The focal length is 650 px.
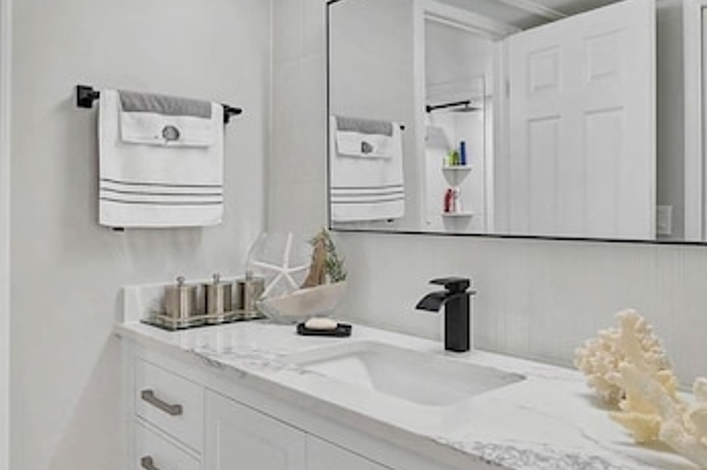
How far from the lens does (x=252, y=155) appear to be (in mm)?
2205

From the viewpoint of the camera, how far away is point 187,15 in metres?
2.01

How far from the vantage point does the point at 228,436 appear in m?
1.46

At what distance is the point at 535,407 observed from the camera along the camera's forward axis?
1.19m

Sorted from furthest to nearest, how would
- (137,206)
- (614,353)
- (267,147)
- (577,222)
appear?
(267,147), (137,206), (577,222), (614,353)

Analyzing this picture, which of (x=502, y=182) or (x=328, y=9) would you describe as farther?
(x=328, y=9)

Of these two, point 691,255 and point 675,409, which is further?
point 691,255

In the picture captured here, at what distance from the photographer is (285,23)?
219 centimetres

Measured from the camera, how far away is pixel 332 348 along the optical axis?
5.42 feet

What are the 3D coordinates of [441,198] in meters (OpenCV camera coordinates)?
(0.22, -0.10, 1.73)

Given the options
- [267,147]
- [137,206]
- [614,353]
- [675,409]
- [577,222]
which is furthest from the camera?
[267,147]

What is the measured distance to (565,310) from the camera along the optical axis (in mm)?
1519

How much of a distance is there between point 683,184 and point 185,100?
1.30 metres

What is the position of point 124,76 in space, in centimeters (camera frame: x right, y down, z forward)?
(-69, -48, 186)

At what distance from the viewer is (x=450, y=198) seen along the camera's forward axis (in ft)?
5.61

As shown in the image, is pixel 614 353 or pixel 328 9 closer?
pixel 614 353

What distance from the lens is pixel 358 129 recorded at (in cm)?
195

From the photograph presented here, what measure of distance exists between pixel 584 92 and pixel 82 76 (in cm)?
131

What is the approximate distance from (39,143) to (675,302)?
1.57 meters

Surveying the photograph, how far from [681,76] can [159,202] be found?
1313 mm

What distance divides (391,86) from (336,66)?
0.77 ft

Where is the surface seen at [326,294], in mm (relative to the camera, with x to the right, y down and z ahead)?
(-87, 169, 1895)

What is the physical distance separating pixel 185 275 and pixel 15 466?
2.35 feet
